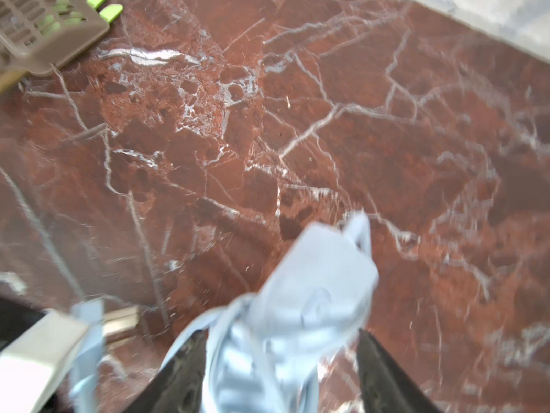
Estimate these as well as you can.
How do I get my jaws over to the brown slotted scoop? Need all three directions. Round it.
Left by 10 in; up by 5 in; forward by 9 in.

